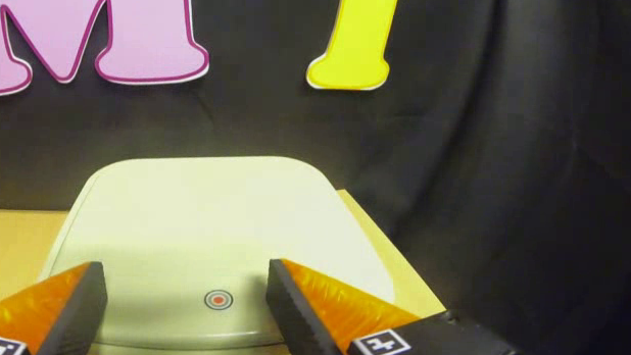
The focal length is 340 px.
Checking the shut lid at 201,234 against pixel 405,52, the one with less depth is the shut lid at 201,234.
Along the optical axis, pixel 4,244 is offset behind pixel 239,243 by 7.3 inches.
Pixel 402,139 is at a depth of 25.4 inches.
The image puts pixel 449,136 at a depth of 27.7 inches.
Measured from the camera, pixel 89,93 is 12.8 inches away.
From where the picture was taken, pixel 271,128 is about 19.3 inches away.
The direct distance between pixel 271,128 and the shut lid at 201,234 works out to 12.8 inches.
